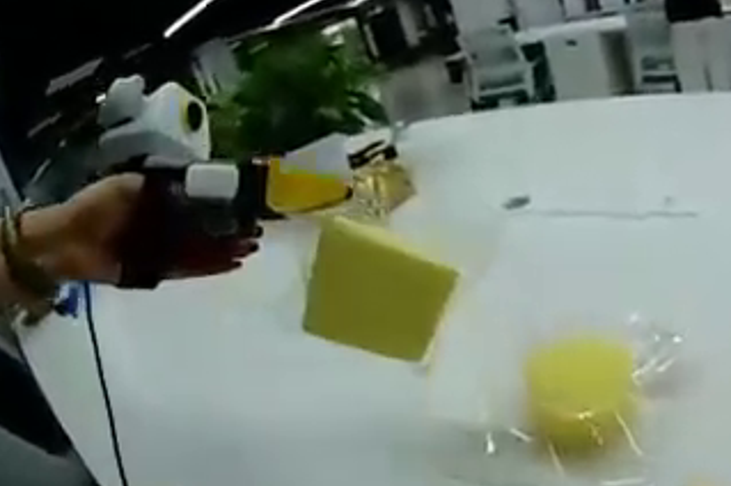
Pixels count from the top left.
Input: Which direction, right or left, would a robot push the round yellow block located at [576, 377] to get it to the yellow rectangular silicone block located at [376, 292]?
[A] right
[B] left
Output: [B]
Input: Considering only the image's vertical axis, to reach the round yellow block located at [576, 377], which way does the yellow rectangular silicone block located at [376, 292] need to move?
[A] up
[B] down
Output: [B]
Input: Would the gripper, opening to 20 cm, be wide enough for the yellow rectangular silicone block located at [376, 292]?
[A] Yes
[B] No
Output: [A]
